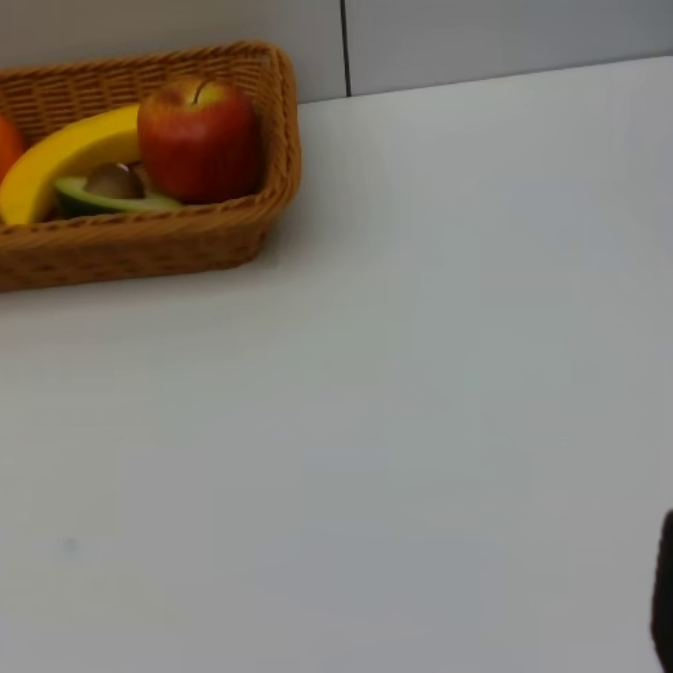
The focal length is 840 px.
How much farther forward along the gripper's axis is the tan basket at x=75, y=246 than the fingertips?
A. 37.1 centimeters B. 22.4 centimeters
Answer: A
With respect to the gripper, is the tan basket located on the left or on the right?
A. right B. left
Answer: B
